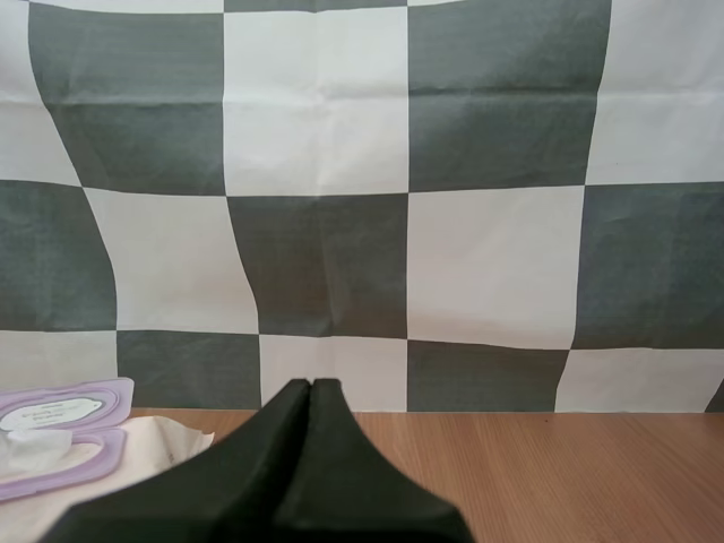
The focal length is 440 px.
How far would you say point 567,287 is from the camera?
0.40 m

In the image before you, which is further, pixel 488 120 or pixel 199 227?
pixel 199 227

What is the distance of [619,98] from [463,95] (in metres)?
0.13

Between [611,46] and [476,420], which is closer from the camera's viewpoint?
[611,46]

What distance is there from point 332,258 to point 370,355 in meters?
0.11

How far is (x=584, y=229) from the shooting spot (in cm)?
38.8

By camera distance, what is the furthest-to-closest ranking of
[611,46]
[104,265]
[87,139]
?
[104,265], [87,139], [611,46]

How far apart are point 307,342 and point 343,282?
0.271 ft

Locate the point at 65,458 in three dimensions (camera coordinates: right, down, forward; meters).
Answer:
(-0.175, 0.106, 0.253)

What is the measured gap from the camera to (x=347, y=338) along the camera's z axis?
1.465ft

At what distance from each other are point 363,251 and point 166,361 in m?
0.25

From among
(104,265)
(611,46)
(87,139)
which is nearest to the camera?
(611,46)

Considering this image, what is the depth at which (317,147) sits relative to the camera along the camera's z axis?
0.36 m

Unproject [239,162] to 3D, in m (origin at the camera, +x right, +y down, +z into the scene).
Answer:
(-0.108, -0.098, 0.375)

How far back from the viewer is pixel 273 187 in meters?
0.38

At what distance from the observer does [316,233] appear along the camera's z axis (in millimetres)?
391

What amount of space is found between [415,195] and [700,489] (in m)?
0.32

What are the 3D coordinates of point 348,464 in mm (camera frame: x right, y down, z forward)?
(-2, 30, 69)

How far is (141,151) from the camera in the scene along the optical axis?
0.39 m

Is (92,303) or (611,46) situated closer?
(611,46)

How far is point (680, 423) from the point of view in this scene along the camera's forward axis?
16.81 inches

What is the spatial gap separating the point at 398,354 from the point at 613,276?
21.4 centimetres

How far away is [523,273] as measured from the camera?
1.308 ft
